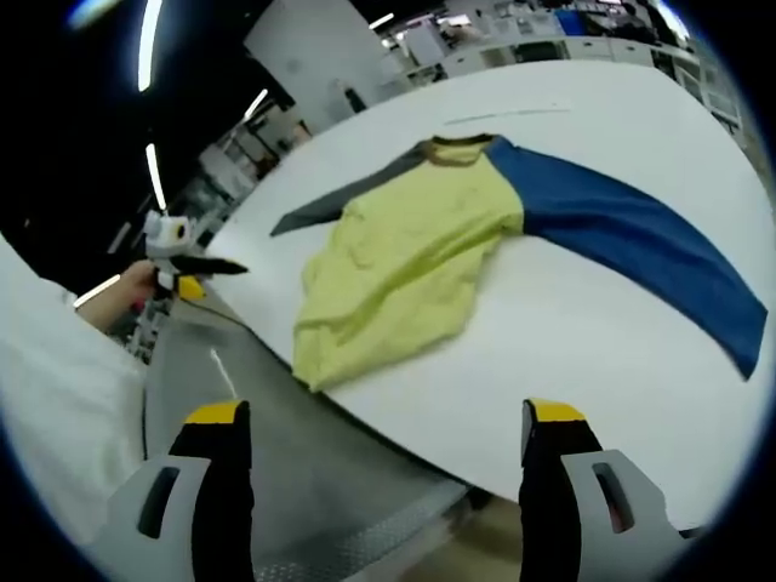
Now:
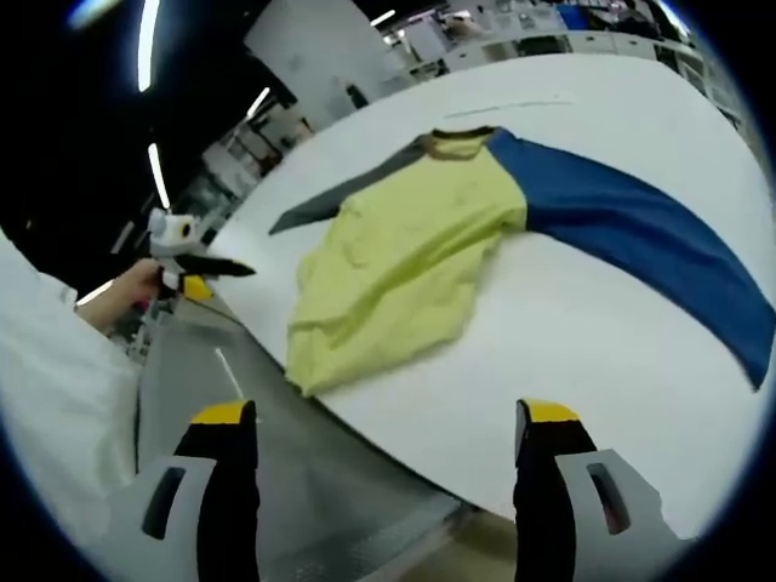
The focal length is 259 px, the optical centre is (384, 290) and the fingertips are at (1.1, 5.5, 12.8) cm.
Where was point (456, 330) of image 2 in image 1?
[458, 327]
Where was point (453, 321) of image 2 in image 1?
[455, 319]
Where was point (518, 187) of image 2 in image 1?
[515, 193]
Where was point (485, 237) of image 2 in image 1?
[484, 240]
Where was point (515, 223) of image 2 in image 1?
[513, 227]
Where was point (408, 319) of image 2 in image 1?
[412, 316]
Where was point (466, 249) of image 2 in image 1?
[466, 251]
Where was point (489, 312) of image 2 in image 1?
[488, 311]
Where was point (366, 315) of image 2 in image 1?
[373, 313]
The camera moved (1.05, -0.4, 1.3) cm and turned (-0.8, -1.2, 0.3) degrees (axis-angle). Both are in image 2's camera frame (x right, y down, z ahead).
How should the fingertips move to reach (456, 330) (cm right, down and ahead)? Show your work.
Same point in image 1: (458, 327)
Lens distortion: small
With the camera's turn undone = (458, 327) rotated by (0.8, 1.2, -0.3) degrees = (464, 323)
Parallax in x = 464 - 456 = 8 px, too small to triangulate
Estimated depth ≈ 19.1 cm
Right of the camera ≈ 5.5 cm
Down from the camera ≈ 3.0 cm
Offset = (right, down, depth) - fingertips = (5.5, 3.0, 19.1) - (1.1, 5.5, 12.8) = (4.4, -2.5, 6.3) cm
Is that point where the fingertips would close? no
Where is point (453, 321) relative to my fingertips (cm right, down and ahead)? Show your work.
Same point in image 1: (455, 319)
Lens distortion: small
With the camera's turn undone = (455, 319) rotated by (0.8, 1.2, -0.3) degrees = (461, 315)
Parallax in x = 461 - 453 = 8 px, too small to triangulate
Estimated depth ≈ 19.2 cm
Right of the camera ≈ 5.3 cm
Down from the camera ≈ 2.4 cm
Offset = (right, down, depth) - fingertips = (5.3, 2.4, 19.2) - (1.1, 5.5, 12.8) = (4.2, -3.1, 6.4) cm
Is that point where the fingertips would close? no
